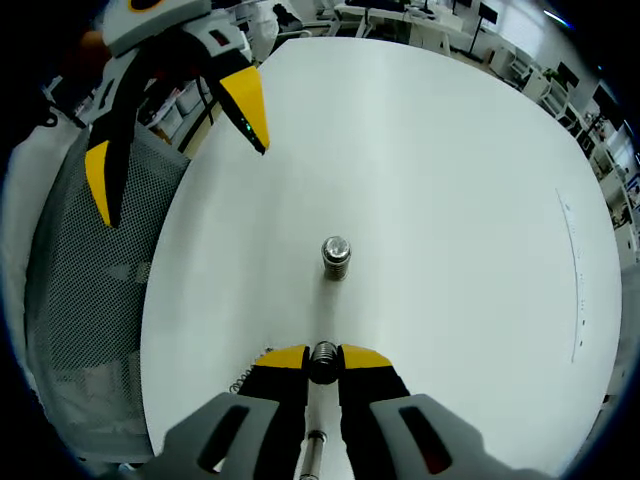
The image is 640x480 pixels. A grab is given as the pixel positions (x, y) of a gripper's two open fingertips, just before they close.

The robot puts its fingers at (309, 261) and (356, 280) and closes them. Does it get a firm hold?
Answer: Yes

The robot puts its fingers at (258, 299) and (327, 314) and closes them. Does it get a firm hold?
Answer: No

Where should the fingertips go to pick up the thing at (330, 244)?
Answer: [[306, 263], [364, 263]]

